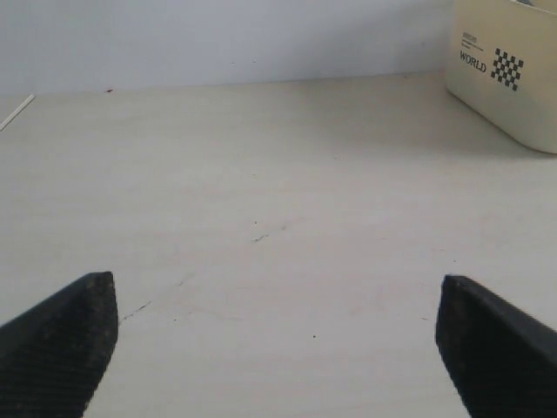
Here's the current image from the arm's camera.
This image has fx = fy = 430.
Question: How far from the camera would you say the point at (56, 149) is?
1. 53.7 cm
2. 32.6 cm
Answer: 1.

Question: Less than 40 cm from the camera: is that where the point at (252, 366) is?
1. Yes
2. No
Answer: 1.

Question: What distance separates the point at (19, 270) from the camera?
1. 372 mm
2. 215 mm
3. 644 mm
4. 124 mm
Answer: 1.

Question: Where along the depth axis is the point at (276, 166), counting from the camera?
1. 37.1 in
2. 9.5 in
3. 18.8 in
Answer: 3.

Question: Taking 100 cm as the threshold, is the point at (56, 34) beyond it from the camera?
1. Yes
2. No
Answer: 2.

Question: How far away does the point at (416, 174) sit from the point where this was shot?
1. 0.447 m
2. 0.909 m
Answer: 1.

